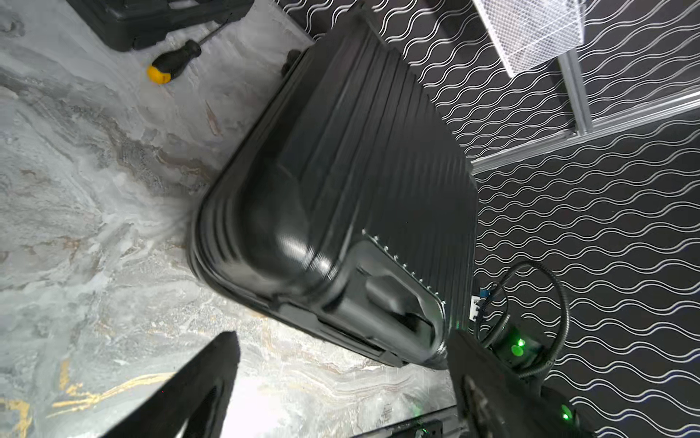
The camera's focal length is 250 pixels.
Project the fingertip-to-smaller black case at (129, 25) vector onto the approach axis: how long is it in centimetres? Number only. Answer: 26.5
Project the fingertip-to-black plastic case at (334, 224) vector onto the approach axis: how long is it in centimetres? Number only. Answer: 10.4
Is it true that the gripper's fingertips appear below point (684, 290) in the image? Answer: yes
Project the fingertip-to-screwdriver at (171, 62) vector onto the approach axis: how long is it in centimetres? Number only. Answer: 30.4
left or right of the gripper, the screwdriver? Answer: left
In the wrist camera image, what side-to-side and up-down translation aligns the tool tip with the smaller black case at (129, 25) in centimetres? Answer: left 23.9, up 13.8
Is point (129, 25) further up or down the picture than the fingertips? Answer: up
